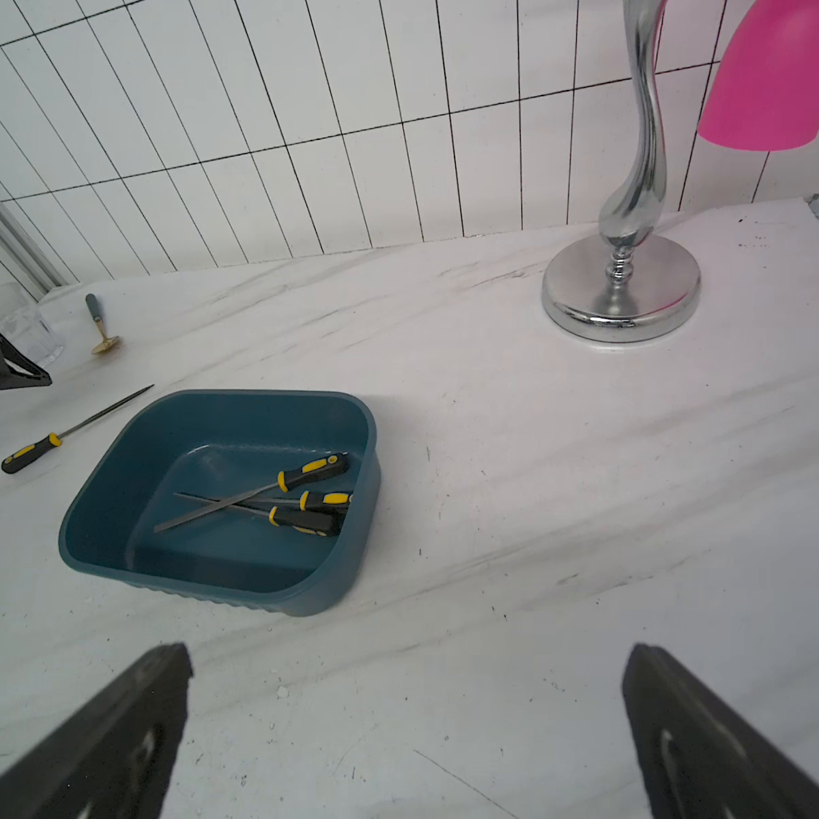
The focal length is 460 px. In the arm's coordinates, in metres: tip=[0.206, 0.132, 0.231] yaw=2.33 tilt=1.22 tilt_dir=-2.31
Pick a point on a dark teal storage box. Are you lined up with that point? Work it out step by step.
Dark teal storage box: at (208, 441)
Where the gripper would land if lowered vertically: (491, 796)
Error right in the picture ≈ -0.247 m
Error up in the picture ≈ 0.261 m
Picture right, in the arm's axes = (cos(yaw), sin(yaw)) = (cos(2.33), sin(2.33)) = (-0.688, 0.725)
Picture up, in the arm's axes = (-sin(yaw), cos(yaw)) = (-0.725, -0.688)
Move = error right × picture right + error up × picture up = -0.247 × (-0.688, 0.725) + 0.261 × (-0.725, -0.688) = (-0.019, -0.359) m
Goal = tip + move = (0.206, 0.132) + (-0.019, -0.359) = (0.187, -0.227) m
Length of the move = √((-0.019)² + (-0.359)²) = 0.360 m
Lined up (within 0.02 m)? 0.360 ≥ 0.02, so no
